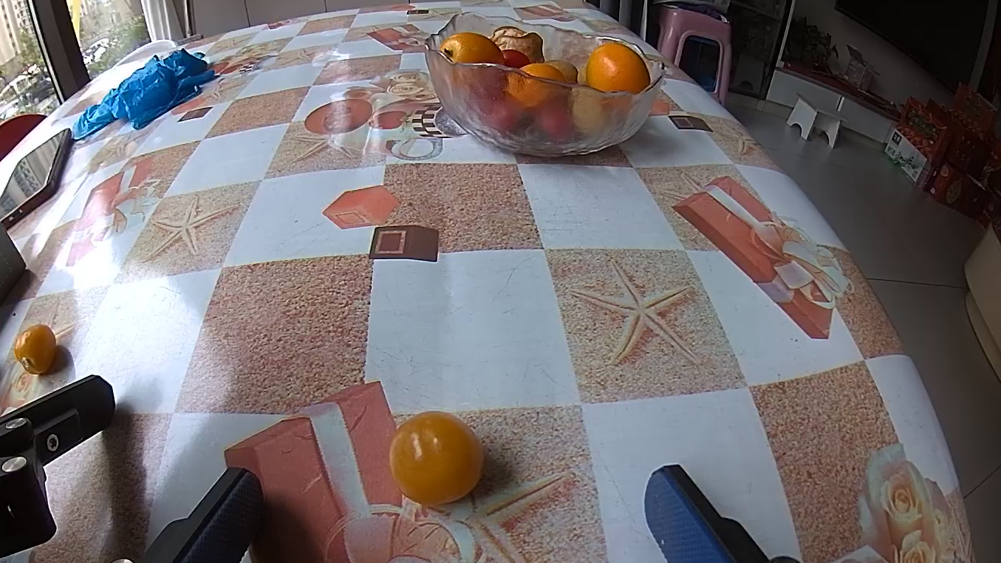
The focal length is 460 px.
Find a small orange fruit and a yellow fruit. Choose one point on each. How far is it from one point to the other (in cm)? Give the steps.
Small orange fruit: pixel (436, 454), depth ≈ 10.0 cm
Yellow fruit: pixel (465, 47), depth ≈ 18.8 cm
Difference across the image ≈ 17.0 cm
Depth difference = 18.8 - 10.0 = 8.8 cm
Straight-line distance = √(difference across the image² + depth difference²) = √(17.0² + 8.8²) = 19.1 cm
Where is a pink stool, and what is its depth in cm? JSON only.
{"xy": [694, 41], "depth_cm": 117.4}
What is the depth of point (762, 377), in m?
0.13
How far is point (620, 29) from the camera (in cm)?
37.9
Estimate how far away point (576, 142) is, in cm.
19.0
